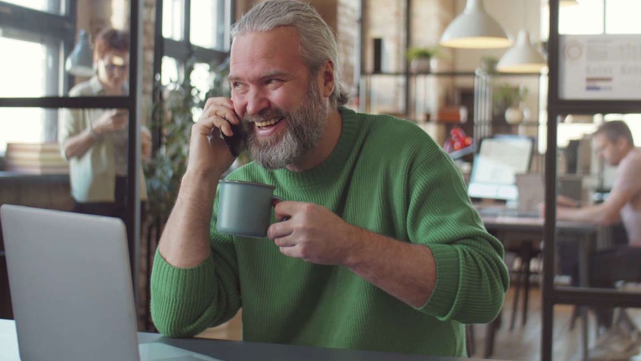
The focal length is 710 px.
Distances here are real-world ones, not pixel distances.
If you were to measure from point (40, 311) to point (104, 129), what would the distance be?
133cm

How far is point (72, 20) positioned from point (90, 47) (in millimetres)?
104

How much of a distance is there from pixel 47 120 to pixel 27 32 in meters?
0.28

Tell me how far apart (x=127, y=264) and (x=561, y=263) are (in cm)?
144

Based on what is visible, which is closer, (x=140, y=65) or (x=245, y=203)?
(x=245, y=203)

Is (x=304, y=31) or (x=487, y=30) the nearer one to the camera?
(x=304, y=31)

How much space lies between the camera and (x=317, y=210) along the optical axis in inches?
45.7

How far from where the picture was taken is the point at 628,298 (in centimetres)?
194

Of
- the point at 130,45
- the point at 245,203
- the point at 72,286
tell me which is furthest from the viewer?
the point at 130,45

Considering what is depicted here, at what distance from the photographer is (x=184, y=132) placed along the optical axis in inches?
149

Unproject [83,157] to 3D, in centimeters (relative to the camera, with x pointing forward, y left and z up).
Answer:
(227, 75, 7)

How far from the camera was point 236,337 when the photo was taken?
4.11m

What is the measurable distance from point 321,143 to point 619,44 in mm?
957

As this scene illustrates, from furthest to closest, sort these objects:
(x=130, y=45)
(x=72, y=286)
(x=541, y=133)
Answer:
(x=541, y=133) > (x=130, y=45) > (x=72, y=286)

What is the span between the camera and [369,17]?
8.16 metres

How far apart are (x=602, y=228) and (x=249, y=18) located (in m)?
1.17

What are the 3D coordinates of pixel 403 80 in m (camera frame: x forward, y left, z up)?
(8.20, -0.95, 1.15)

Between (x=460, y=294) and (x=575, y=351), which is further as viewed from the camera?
(x=575, y=351)

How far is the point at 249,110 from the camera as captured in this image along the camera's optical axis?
1.41m

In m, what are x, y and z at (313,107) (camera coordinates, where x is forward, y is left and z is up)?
(1.46, 0.01, 0.15)

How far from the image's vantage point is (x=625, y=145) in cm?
196

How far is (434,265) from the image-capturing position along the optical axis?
126 cm

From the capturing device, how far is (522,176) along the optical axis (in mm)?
4300
